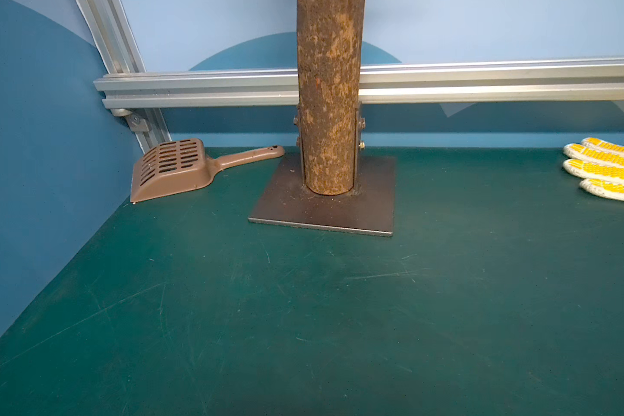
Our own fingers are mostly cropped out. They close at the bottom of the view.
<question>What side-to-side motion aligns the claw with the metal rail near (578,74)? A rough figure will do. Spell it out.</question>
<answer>right: twenty-eight centimetres</answer>
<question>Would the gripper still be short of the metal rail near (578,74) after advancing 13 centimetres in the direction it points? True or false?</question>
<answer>true</answer>
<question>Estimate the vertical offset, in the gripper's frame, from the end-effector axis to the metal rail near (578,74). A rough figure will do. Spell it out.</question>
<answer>up: ten centimetres</answer>
